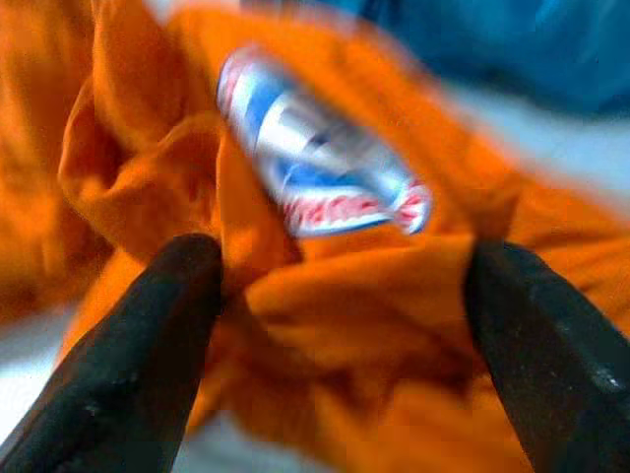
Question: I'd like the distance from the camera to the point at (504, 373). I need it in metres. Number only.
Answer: 0.078

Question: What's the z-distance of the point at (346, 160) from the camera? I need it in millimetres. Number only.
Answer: 98

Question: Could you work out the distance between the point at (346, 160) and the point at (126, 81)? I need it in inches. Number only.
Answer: 2.6

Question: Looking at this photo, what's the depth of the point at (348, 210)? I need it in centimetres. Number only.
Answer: 9.1

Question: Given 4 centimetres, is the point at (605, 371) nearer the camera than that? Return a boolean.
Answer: false

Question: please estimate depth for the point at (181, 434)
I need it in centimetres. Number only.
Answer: 7.5

